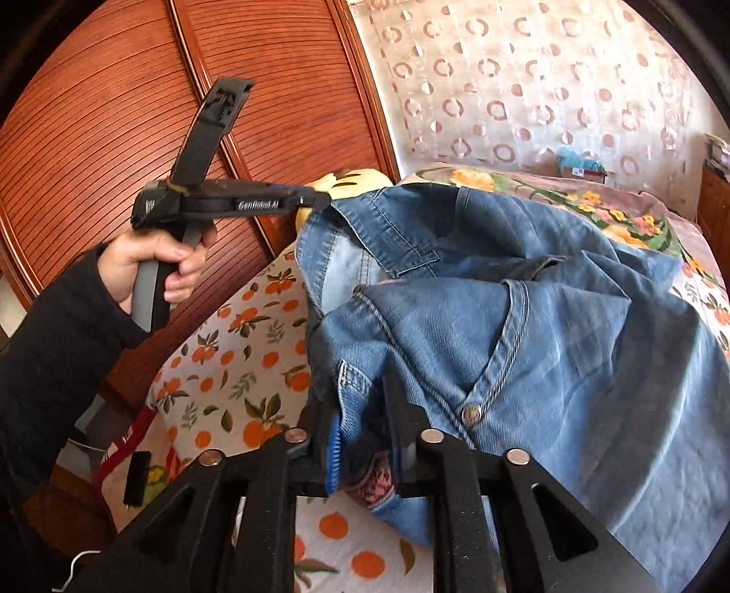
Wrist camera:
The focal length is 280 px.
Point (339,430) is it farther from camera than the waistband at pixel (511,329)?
no
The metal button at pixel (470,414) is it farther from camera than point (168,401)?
no
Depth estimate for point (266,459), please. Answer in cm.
~6.8 cm
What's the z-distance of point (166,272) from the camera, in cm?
~19.0 cm
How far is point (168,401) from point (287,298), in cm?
~20.9 cm
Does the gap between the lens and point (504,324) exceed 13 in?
no
